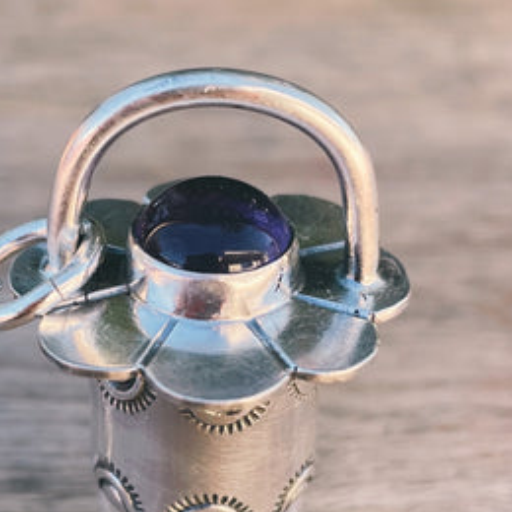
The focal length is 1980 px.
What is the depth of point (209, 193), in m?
0.123
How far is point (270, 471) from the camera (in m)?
0.128
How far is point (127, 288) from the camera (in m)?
0.125
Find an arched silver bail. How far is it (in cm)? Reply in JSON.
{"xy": [235, 97], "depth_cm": 11.9}
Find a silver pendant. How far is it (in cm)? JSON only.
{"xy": [211, 365], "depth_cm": 12.0}
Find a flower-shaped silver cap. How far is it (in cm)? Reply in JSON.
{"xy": [217, 296], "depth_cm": 12.1}
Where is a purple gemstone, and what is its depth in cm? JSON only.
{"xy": [213, 227], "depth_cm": 12.1}
